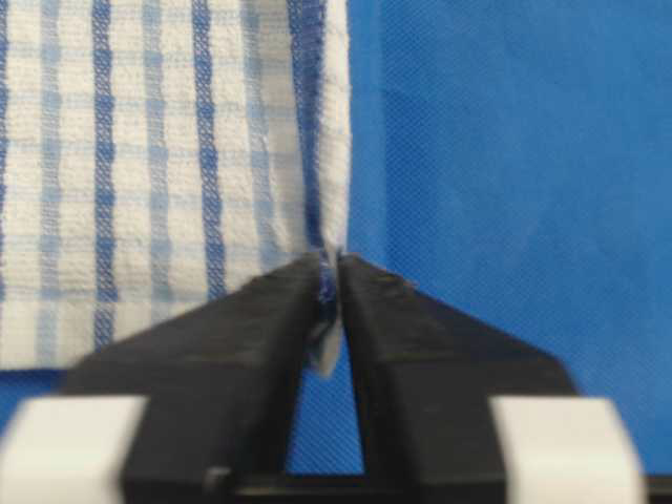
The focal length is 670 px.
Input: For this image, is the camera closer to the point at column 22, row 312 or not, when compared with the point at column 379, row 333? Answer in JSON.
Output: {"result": false}
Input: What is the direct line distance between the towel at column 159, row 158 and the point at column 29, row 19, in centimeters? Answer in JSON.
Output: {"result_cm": 5.3}
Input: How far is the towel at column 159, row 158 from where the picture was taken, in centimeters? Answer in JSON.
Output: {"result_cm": 17.4}
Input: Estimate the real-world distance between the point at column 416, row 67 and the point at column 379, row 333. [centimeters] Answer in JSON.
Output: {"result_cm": 12.0}
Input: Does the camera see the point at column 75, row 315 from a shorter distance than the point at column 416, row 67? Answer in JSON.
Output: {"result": true}
